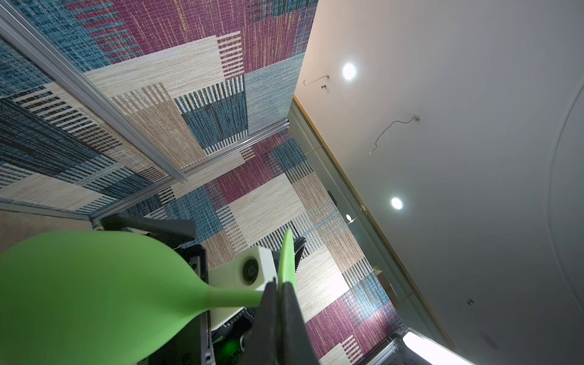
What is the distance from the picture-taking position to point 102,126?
1.750 ft

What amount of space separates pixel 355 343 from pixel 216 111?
1016mm

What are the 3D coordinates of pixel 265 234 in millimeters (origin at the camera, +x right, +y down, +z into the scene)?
(-79, 240, 913)

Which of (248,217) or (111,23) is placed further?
(248,217)

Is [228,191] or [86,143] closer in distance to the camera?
[86,143]

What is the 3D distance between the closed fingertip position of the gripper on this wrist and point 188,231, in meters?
0.144

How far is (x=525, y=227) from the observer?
1372 mm

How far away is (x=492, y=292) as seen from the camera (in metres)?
1.773

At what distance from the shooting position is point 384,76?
175.9 cm

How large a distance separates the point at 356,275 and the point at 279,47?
88.5 centimetres

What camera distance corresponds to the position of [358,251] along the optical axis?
923 mm

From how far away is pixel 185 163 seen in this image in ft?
2.989

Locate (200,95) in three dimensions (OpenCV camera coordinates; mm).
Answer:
(-240, -226, 601)

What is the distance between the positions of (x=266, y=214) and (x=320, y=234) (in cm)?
25.9

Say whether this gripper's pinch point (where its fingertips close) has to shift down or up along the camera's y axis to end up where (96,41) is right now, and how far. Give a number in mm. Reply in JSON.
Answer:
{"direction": "up", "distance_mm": 280}

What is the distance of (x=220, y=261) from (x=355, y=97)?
1.981m

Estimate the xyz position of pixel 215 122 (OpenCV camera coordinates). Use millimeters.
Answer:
(-246, -190, 749)

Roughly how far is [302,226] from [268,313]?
88.0cm

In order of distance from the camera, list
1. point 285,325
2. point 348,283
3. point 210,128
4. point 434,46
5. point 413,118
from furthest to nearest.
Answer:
point 413,118, point 434,46, point 348,283, point 210,128, point 285,325

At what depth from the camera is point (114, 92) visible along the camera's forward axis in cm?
46.6

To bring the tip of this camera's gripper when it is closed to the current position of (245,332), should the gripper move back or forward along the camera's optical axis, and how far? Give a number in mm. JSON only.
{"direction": "forward", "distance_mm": 180}

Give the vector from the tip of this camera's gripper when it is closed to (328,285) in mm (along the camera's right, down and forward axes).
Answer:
(196, 385, 785)

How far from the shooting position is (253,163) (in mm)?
1003

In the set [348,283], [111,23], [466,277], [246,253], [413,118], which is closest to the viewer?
[246,253]

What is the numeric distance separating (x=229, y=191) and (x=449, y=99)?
5.204 ft

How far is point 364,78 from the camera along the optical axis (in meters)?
1.939

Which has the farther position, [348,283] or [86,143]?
[348,283]
